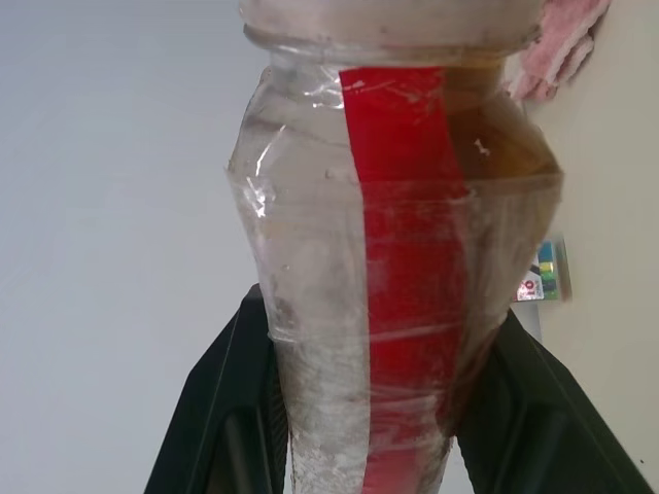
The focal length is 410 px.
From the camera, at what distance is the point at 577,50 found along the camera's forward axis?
39.1cm

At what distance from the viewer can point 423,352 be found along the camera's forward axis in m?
0.061

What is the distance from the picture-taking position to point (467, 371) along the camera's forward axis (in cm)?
6.6

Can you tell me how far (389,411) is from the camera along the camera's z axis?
0.067m

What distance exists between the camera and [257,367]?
0.063 metres

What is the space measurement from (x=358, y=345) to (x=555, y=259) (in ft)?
1.468

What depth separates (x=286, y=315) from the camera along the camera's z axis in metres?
0.063

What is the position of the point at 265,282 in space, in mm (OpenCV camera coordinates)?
(-10, 5, 63)

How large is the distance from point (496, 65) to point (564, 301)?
0.462 m

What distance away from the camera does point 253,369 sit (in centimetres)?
6.3

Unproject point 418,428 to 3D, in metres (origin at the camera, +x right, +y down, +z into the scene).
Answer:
(0.015, 0.031, 0.070)

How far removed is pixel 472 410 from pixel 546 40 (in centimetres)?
45.8

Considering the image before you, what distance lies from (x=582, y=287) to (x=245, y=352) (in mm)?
444

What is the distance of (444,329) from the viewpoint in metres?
0.060

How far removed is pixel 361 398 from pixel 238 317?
0.025 metres

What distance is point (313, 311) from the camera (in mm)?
60

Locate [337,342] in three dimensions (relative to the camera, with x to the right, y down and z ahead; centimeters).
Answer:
(0.1, 1.4, 6.1)
